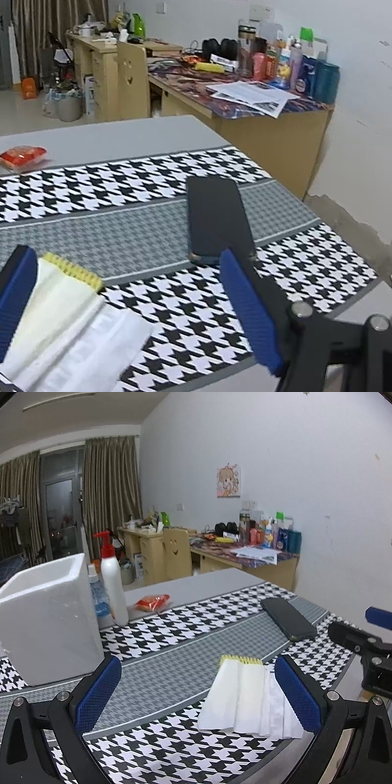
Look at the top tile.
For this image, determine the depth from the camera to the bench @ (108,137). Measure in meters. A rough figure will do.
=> Roughly 0.54 meters.
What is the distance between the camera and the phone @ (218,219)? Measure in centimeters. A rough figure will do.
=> 36 centimeters from the camera.
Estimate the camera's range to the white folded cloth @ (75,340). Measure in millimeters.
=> It's 213 millimeters away.
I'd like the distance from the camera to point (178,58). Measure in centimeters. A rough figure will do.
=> It's roughly 133 centimeters from the lens.
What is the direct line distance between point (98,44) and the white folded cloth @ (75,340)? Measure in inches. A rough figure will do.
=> Roughly 81 inches.
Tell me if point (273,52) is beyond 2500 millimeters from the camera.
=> no
